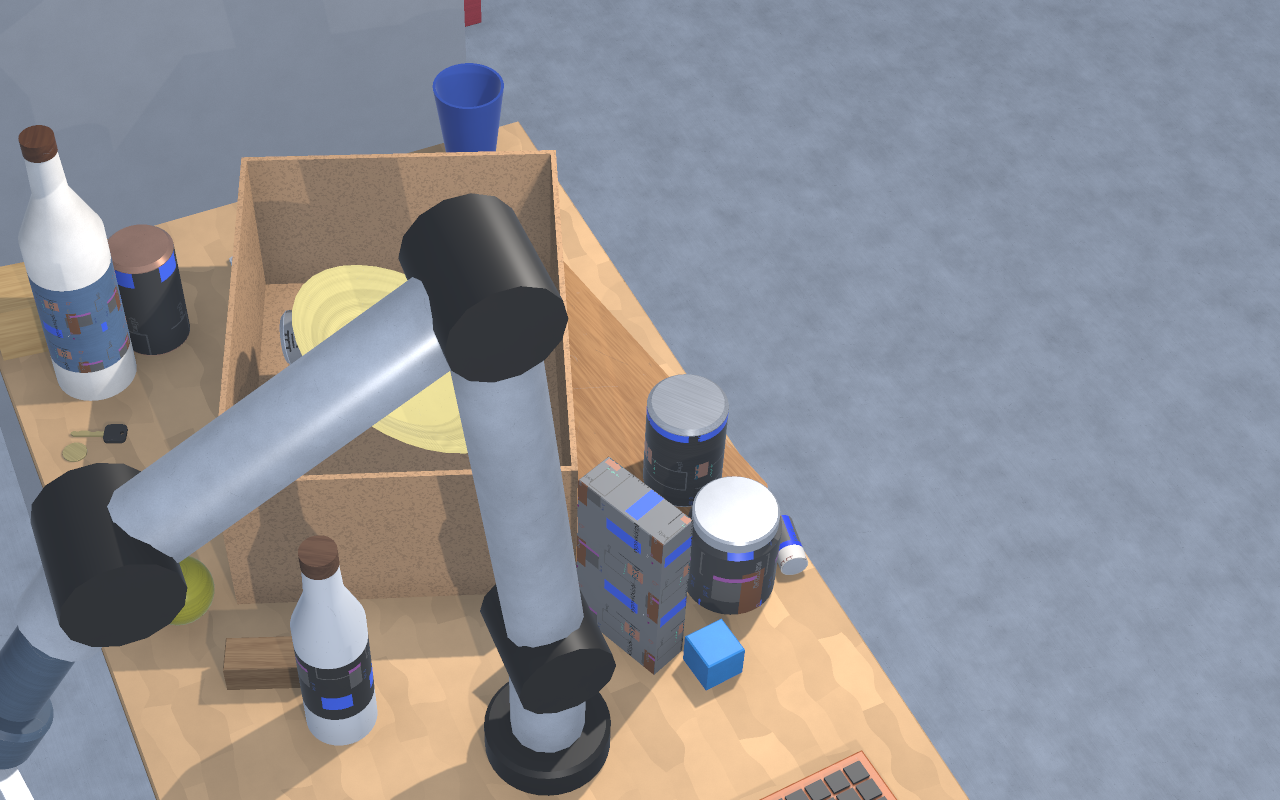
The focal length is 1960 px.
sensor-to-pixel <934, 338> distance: 10 feet
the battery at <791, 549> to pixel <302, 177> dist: 2 feet
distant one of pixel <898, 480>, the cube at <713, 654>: Pixel <898, 480>
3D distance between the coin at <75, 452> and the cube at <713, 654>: 2 feet
